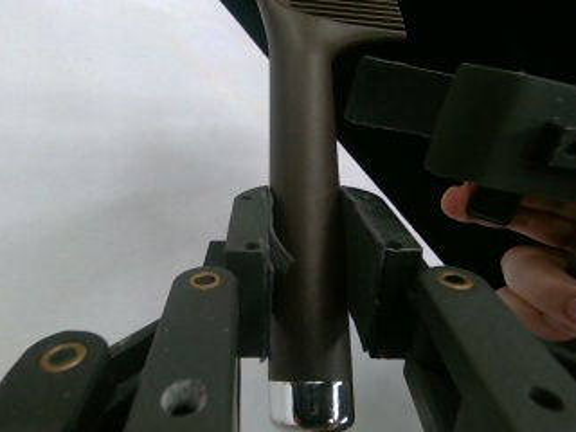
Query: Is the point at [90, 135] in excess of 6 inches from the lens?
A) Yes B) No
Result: A
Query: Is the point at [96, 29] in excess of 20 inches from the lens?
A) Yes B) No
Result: B
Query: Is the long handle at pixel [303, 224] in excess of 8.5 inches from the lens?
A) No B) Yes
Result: A
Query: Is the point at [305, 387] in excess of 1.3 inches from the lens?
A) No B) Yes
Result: B
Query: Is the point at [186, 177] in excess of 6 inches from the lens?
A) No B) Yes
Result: B
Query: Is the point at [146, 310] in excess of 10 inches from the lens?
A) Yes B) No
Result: B
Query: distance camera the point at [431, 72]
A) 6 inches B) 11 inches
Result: A
